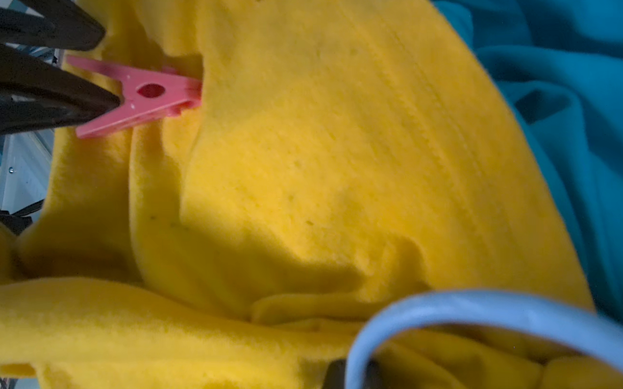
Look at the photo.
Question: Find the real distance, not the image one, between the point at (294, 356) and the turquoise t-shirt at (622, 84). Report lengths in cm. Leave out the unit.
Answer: 10.7

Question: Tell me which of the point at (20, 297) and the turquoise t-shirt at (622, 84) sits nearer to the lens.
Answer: turquoise t-shirt at (622, 84)

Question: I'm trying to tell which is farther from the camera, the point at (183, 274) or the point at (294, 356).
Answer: point at (183, 274)

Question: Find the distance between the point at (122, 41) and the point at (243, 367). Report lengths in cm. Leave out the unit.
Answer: 13.1

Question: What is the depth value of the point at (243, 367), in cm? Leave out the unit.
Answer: 9.5

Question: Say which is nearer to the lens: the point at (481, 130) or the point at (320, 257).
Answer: point at (481, 130)

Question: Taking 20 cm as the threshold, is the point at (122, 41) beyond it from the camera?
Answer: no

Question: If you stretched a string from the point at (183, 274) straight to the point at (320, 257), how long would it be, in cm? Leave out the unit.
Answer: 5.4

